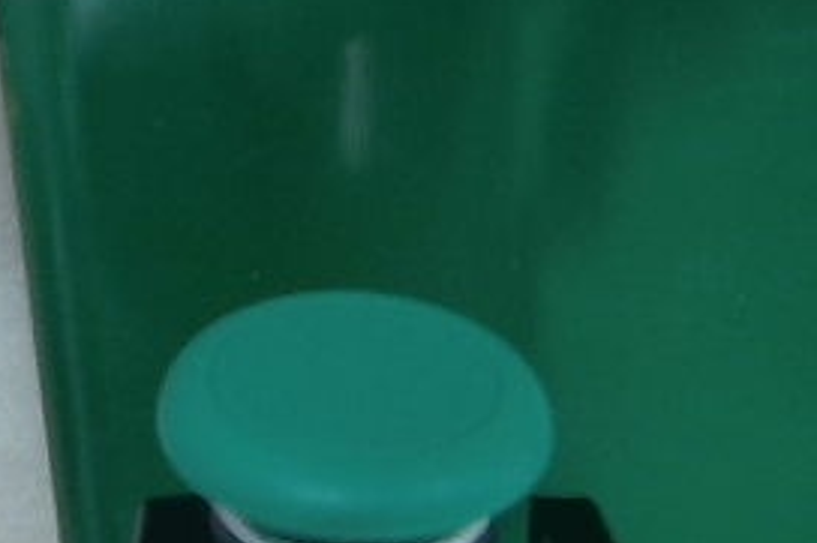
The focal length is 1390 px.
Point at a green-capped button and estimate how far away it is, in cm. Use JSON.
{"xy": [352, 421], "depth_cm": 13.4}
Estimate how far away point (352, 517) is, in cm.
12.7
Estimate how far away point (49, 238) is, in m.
0.20
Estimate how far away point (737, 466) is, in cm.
21.6
